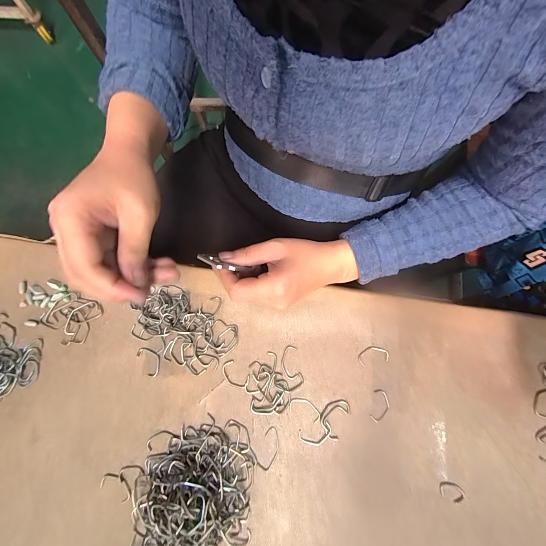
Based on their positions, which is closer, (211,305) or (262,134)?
(262,134)

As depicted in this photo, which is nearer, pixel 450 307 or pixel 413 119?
pixel 413 119

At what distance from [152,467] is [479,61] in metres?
0.393

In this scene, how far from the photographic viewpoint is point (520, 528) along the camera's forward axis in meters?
0.258

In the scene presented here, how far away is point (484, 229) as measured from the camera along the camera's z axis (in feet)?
0.821

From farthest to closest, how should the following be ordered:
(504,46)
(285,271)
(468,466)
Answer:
1. (468,466)
2. (285,271)
3. (504,46)

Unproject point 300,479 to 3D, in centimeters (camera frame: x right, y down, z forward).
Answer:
(2.7, 20.3, 27.0)

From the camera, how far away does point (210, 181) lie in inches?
14.64

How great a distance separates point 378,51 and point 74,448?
41.7 cm

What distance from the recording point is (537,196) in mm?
215

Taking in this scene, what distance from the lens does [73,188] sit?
17.5 centimetres

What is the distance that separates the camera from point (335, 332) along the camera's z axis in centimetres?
29.9

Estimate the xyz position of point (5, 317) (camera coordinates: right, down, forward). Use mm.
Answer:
(-302, 50, 308)

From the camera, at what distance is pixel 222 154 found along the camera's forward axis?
0.379 meters

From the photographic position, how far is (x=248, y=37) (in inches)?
6.10

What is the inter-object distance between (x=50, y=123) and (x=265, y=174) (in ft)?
5.800

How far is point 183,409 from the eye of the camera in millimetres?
285

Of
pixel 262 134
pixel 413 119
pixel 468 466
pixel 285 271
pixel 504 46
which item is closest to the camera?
pixel 504 46

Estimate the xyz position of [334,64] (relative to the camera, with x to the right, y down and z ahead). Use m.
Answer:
(0.034, -0.114, 0.147)

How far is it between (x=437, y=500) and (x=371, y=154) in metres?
0.325

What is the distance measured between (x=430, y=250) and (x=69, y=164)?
1.802 m

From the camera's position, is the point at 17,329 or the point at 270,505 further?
the point at 17,329

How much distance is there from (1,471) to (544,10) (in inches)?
20.49
